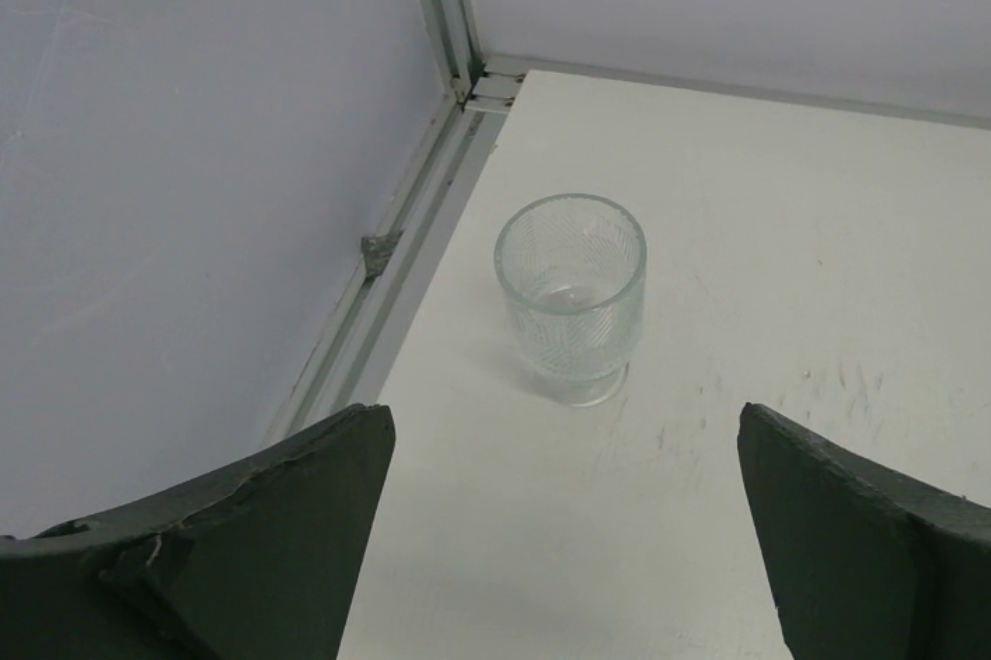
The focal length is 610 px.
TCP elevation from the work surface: 18.9 cm
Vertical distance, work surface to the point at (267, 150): 8.9 cm
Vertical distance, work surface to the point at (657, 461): 0.0 cm
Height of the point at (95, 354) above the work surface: 10.5 cm
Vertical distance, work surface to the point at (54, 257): 14.7 cm
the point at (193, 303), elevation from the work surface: 7.3 cm
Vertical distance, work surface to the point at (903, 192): 0.0 cm
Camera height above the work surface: 32.8 cm
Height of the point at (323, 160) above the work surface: 4.9 cm
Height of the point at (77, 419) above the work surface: 9.4 cm
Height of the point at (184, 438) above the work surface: 3.1 cm
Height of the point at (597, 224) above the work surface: 9.4 cm
